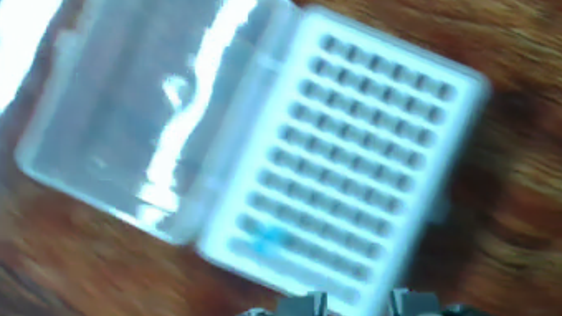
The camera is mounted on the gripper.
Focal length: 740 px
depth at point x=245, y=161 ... 0.322 metres
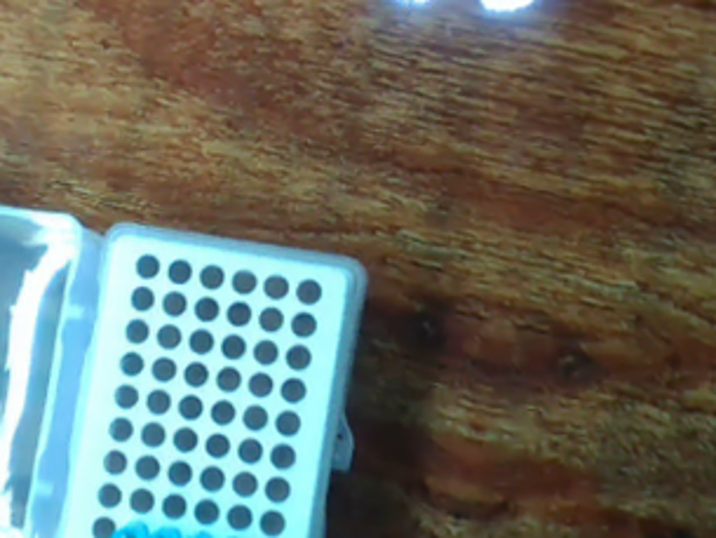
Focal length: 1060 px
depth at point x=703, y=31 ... 0.407 metres
